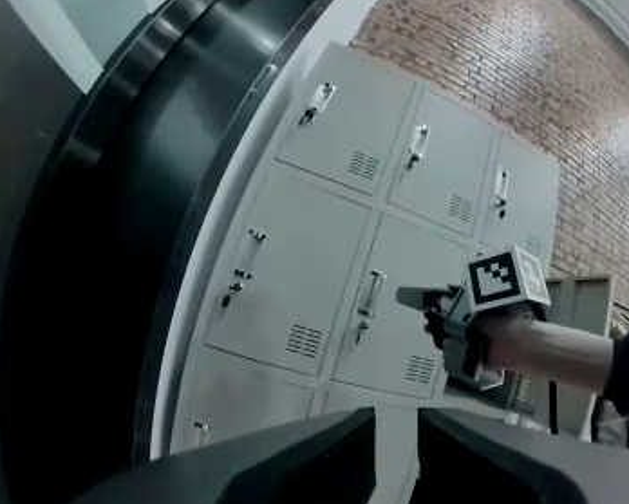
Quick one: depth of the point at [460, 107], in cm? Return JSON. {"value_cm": 72.8}
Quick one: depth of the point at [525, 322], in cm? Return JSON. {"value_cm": 22.2}
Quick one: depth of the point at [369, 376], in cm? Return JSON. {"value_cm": 59.5}
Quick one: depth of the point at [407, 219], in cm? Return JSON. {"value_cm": 66.1}
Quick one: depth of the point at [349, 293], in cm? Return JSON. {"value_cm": 62.7}
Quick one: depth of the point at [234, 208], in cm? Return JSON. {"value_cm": 66.1}
